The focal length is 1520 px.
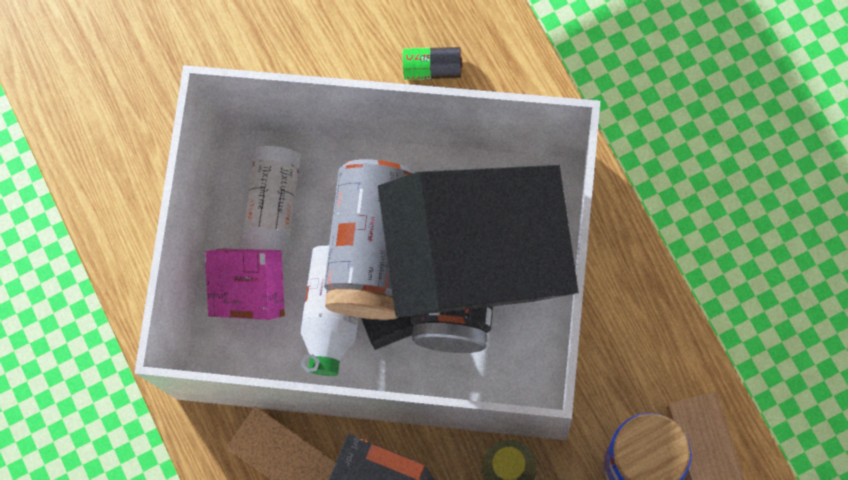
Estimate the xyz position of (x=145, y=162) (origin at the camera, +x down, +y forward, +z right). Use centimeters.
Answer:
(-8.3, 162.0, -29.7)

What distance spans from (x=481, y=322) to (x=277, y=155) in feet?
0.939

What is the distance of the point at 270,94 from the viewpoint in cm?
149.6

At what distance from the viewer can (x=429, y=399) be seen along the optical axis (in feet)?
4.488

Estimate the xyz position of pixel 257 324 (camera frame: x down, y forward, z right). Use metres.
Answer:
(0.087, 1.566, -0.172)

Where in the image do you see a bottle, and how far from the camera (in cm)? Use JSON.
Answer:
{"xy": [271, 199], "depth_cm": 154.9}

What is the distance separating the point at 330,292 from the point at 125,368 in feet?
3.114

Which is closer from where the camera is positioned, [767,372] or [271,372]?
[271,372]

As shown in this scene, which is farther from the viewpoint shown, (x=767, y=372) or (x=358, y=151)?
(x=767, y=372)

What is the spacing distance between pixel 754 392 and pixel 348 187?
99.8 centimetres

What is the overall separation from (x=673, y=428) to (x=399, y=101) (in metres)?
0.405

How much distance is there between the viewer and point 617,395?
152.8 centimetres

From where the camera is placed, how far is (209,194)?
158.9 cm

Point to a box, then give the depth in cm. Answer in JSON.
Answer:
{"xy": [278, 450], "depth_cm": 148.8}

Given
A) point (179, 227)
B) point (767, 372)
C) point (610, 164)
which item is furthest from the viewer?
point (767, 372)

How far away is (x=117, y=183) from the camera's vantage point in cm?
161.7

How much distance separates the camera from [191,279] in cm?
154.6

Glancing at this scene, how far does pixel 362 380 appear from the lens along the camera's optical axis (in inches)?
60.84

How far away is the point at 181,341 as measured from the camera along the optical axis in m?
1.528
